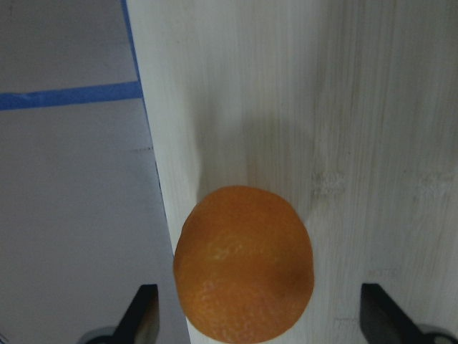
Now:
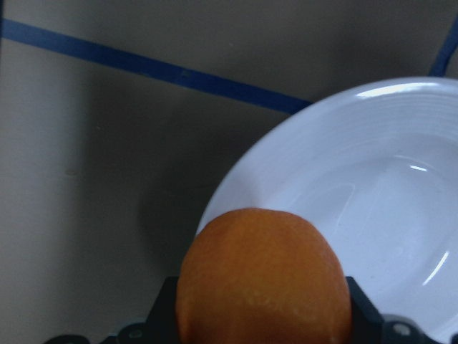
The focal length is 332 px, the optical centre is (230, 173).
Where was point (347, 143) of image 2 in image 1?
out of view
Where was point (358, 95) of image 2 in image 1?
out of view
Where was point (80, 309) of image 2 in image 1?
out of view
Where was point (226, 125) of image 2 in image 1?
out of view
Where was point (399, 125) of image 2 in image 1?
out of view
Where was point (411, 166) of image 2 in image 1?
out of view
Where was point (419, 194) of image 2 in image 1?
out of view
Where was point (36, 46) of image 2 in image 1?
out of view
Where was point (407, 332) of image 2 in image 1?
on the gripper
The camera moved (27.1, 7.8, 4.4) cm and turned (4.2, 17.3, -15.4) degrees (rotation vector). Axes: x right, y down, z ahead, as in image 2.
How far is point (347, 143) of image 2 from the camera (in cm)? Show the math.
Match in image 1: out of view, so can't triangulate
Estimated depth ≈ 17.7 cm
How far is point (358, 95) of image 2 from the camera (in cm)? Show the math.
Match in image 1: out of view, so can't triangulate
Estimated depth ≈ 16.0 cm
